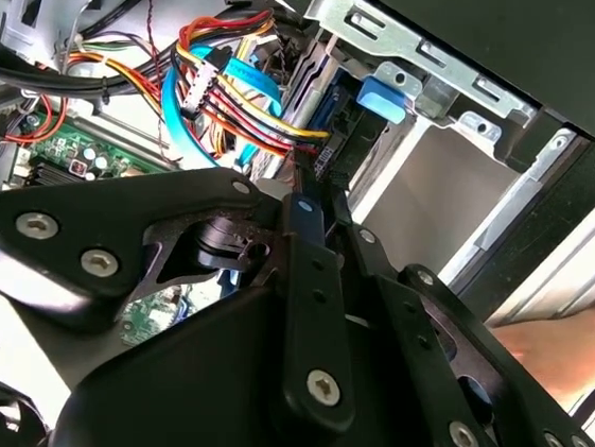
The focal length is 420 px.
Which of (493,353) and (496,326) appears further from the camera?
(496,326)

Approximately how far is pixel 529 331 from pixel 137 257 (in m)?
0.423

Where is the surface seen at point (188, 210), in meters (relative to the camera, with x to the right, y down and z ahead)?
(-0.024, -0.003, 0.093)

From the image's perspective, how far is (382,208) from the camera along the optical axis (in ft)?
0.985

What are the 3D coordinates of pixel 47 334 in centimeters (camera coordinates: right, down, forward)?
(-3.9, 1.7, 6.4)

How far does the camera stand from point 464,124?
0.494 ft

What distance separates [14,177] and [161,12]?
151 mm

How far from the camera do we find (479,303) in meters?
0.169

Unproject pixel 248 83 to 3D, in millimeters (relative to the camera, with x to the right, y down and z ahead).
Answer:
(-21, -61, 180)

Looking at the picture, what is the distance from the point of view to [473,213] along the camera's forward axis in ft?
0.587

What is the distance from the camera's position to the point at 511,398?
8.9 centimetres

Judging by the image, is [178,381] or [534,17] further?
[534,17]

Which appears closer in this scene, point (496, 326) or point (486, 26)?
point (486, 26)

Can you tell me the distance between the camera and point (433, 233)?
22.0cm

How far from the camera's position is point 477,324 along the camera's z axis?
0.367 ft

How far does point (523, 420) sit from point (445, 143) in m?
0.190

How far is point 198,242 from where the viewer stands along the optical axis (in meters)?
0.109

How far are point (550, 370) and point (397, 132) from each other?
337 millimetres

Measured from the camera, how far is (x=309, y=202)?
0.126 meters

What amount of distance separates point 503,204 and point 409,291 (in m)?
0.076

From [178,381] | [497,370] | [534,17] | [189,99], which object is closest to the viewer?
[178,381]

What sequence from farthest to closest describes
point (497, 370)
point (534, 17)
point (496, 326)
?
point (496, 326) → point (534, 17) → point (497, 370)
